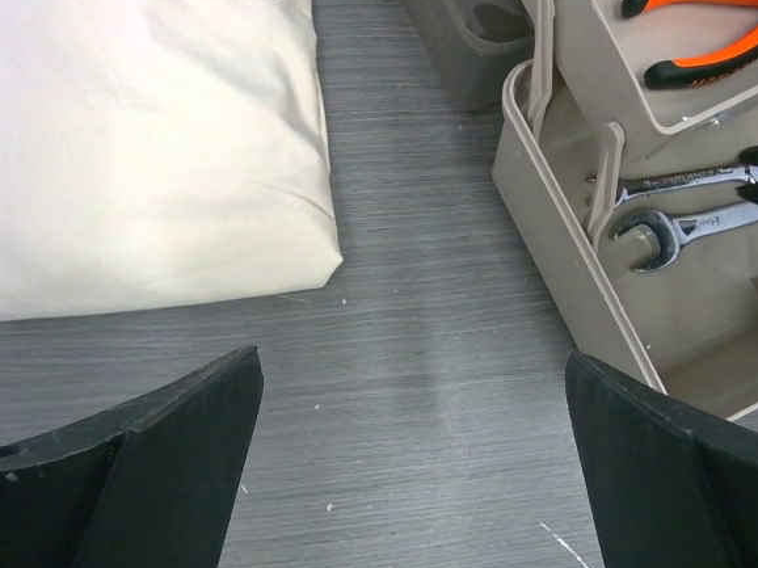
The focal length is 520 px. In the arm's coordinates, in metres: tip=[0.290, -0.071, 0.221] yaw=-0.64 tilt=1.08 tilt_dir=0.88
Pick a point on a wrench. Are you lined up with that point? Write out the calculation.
Wrench: pixel (674, 232)
Going straight down, the gripper lands at: (385, 385)
Offset right in the image: about 0.206 m
Offset up in the image: about 0.112 m
Image right, in the arm's axes = (cos(yaw), sin(yaw)) = (cos(-0.64), sin(-0.64)) = (0.802, -0.597)
Image up, in the arm's axes = (-sin(yaw), cos(yaw)) = (0.597, 0.802)
Move = offset right * image right + offset up * image up = 0.206 * (0.802, -0.597) + 0.112 * (0.597, 0.802) = (0.232, -0.033) m
Goal = tip + move = (0.290, -0.071) + (0.232, -0.033) = (0.522, -0.104) m
Length of the move = sqrt(0.232^2 + (-0.033)^2) = 0.234 m
Lined up (within 0.02 m)? 0.234 >= 0.02, so no
